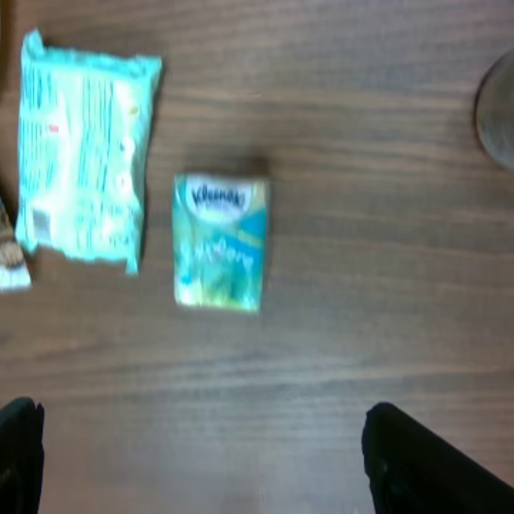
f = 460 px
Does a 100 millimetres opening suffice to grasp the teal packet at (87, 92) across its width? yes
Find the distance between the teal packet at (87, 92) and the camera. Estimated at 244 millimetres.
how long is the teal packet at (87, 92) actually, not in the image It comes to about 120 millimetres.
